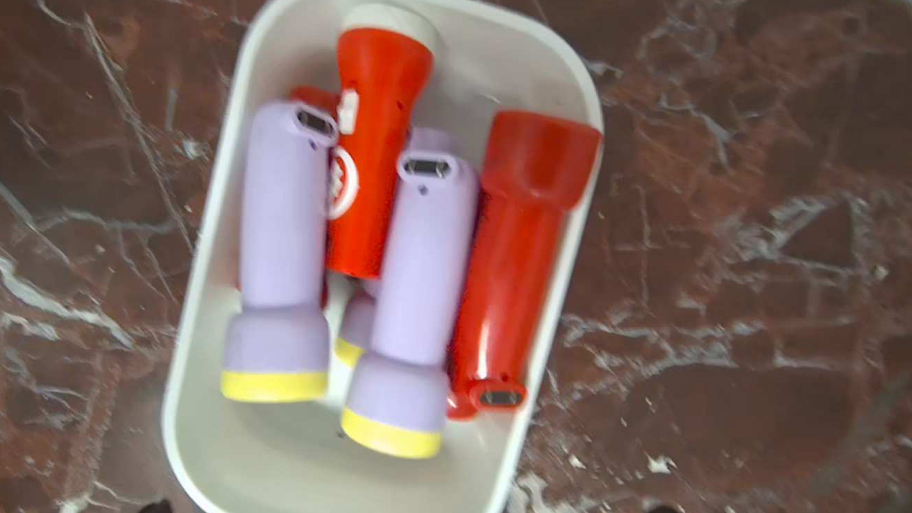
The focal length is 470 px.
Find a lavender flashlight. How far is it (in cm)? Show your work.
Position in the image: (277, 346)
Endpoints: (272, 402), (301, 102)
Span in the image = √((301 - 272)² + (402 - 102)²) = 301 px
Real span ≈ 12.0 cm
Depth = focal length × real span / span in the image = 470 × 12.0 / 301 = 18.7 cm
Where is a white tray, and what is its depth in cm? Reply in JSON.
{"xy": [273, 470], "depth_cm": 25.8}
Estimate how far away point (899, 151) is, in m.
0.269
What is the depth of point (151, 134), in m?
0.274
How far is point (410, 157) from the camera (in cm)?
20.6
